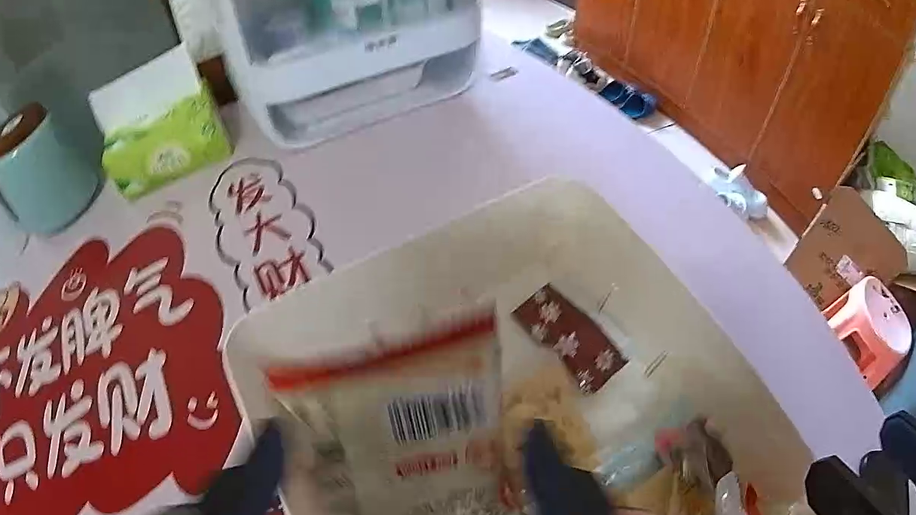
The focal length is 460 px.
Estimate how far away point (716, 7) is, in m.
1.058
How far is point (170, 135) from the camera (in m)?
0.401
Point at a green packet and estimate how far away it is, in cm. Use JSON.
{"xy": [144, 156], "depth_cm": 39.9}
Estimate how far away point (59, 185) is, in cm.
39.4
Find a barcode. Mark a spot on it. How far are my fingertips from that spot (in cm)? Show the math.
Where the fingertips would meet: at (398, 432), depth: about 13.1 cm
Barcode: at (416, 418), depth: about 11.1 cm
Ahead = object depth - fingertip depth = 11.1 - 13.1 = -2.0 cm
Right of the fingertips: about 0.4 cm
Down from the fingertips: about -0.9 cm
Straight-line distance = sqrt(ahead^2 + right^2 + down^2) = sqrt((-2.0)^2 + 0.4^2 + (-0.9)^2) = 2.2 cm
